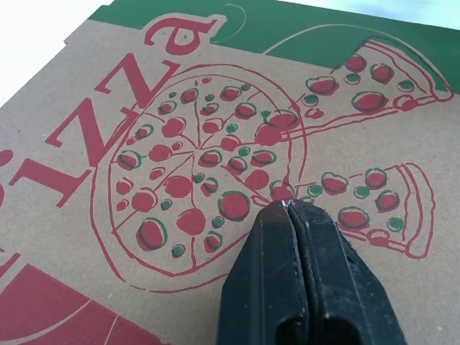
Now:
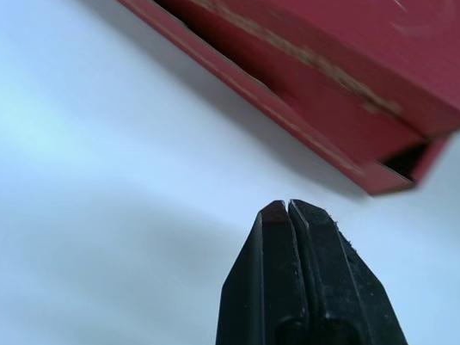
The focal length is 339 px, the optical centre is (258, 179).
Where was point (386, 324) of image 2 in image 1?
on the gripper
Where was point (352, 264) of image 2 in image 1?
on the gripper
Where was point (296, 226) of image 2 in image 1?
on the gripper
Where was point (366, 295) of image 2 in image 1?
on the gripper
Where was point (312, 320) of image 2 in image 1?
on the gripper
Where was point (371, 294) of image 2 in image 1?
on the gripper
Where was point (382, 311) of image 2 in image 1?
on the gripper
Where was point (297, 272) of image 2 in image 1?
on the gripper
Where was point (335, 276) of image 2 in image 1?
on the gripper
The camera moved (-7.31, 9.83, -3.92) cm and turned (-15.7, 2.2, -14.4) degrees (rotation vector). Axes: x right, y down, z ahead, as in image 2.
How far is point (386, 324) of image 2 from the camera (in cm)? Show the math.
Same point in image 1: it moves with the camera, so can't triangulate
Depth by eye ≈ 5.7 cm
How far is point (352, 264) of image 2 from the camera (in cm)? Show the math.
Same point in image 1: it moves with the camera, so can't triangulate
Depth by eye ≈ 6.6 cm
